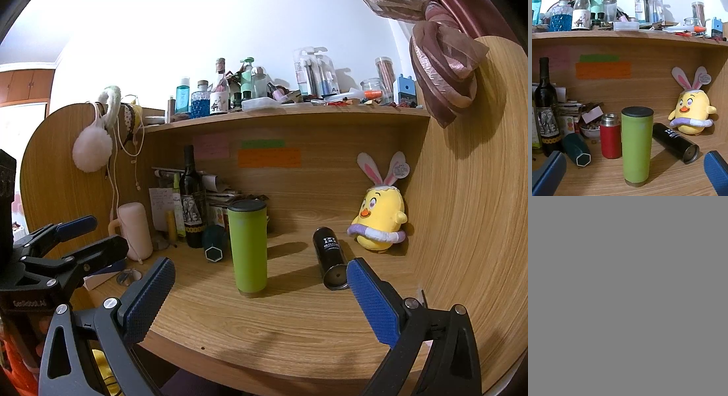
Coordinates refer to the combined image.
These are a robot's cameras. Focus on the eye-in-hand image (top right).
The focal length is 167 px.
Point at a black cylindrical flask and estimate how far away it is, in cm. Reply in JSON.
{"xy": [675, 142], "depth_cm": 46.8}
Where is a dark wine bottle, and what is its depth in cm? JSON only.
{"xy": [545, 106], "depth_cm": 40.5}
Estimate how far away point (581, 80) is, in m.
0.60
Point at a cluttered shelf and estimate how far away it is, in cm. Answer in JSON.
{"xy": [614, 37], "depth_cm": 40.1}
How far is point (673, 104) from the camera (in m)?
0.73
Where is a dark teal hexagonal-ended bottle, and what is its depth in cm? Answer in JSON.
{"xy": [576, 149], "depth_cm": 41.2}
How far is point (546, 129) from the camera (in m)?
0.42
